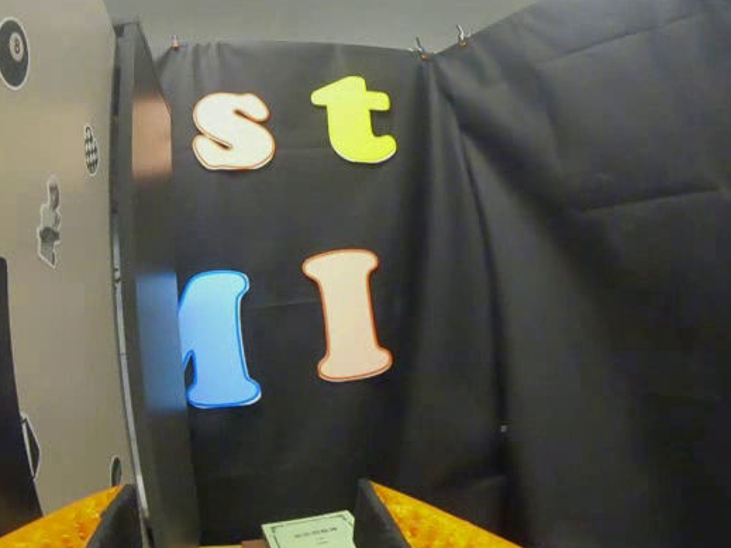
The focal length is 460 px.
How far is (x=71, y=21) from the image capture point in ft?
0.757

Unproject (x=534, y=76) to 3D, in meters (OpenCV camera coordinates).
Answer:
(0.379, -0.459, 0.820)

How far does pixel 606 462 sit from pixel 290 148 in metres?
0.921

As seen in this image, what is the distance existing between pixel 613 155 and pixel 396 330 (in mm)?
576

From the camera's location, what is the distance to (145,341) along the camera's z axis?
36.1cm

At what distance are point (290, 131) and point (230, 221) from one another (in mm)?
271

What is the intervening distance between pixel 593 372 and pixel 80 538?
0.806 m

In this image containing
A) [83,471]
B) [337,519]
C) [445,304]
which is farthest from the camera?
[445,304]

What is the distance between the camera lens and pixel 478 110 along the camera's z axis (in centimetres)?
95.0

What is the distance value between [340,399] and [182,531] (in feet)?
1.549

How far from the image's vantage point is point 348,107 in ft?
3.203

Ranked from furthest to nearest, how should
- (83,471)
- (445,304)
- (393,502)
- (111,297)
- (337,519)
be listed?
(445,304)
(337,519)
(111,297)
(83,471)
(393,502)

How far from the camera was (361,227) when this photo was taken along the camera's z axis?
922 millimetres

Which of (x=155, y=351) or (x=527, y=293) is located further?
(x=527, y=293)

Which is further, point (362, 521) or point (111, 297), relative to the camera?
point (111, 297)

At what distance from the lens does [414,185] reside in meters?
0.981

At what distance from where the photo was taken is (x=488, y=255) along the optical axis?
93.0 cm

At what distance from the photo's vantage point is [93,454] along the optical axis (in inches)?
9.43

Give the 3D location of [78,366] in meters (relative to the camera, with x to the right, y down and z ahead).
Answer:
(-0.182, 0.068, 0.241)

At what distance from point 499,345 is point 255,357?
488 mm

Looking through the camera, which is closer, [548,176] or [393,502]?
[393,502]

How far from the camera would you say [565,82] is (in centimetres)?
76.1

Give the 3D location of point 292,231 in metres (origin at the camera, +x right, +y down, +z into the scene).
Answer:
(-0.141, -0.094, 0.870)
